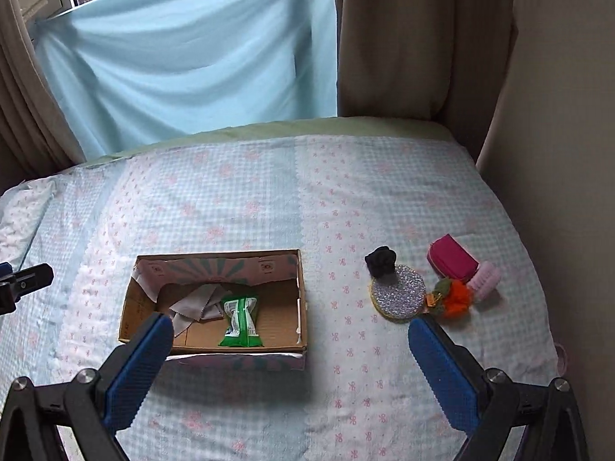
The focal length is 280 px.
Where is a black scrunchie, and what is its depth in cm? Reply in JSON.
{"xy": [380, 261], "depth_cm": 47.5}
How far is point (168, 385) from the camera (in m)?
0.422
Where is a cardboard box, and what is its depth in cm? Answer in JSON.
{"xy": [272, 275], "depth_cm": 50.7}
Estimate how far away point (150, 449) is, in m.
0.342
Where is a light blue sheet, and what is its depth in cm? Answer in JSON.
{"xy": [232, 40], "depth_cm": 79.7}
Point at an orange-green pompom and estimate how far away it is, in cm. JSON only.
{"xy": [458, 300], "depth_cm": 41.3}
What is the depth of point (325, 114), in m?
1.055
